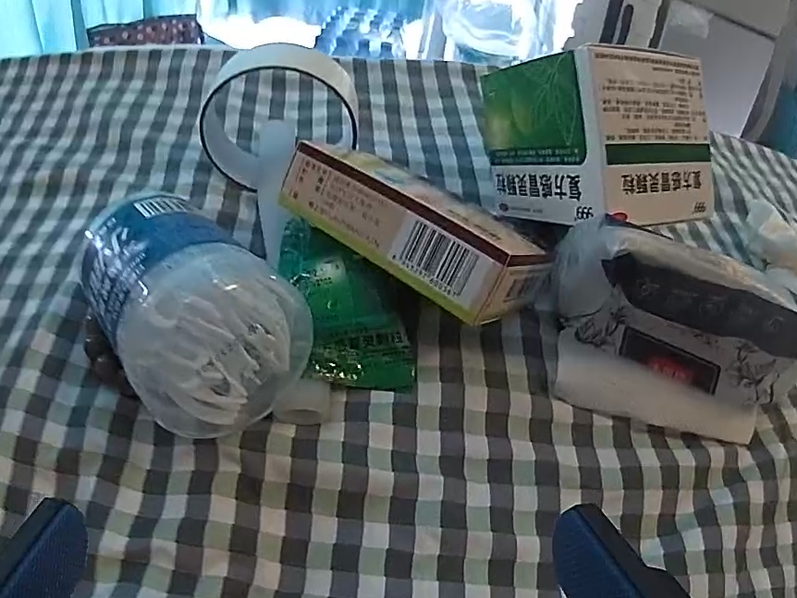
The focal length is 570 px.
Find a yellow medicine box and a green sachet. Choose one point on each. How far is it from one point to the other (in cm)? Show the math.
Yellow medicine box: pixel (415, 227), depth ≈ 21.6 cm
Green sachet: pixel (355, 312), depth ≈ 23.7 cm
Offset in the image plane ≈ 3.9 cm
Depth offset = 23.7 - 21.6 = 2.1 cm
Total distance = √(offset in the image plane² + depth offset²) = √(3.9² + 2.1²) = 4.4 cm
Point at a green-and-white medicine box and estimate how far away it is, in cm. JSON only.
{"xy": [600, 132], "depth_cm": 20.4}
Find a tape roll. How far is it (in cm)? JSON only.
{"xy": [275, 107], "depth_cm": 36.8}
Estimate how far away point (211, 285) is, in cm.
20.0
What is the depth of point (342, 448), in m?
0.232
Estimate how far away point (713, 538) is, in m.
0.197
